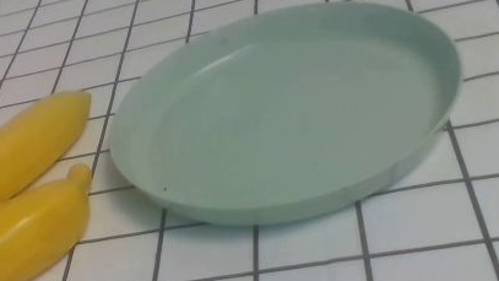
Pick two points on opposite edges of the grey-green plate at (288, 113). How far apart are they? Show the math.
Physical span ~ 18.2 cm
Opposite edges: (115, 162), (460, 68)
Span in pixels = sqrt((460 - 115)**2 + (162 - 68)**2) = 358 px
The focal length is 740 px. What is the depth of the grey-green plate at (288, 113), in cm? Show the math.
Distance = focal length * physical span / span in pixels = 740 * 18.2 / 358 = 37.6 cm
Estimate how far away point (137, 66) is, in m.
0.504
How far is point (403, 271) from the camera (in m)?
0.308
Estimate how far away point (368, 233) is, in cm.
33.0
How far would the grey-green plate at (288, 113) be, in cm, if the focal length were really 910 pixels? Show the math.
Distance = focal length * physical span / span in pixels = 910 * 18.2 / 358 = 46.3 cm
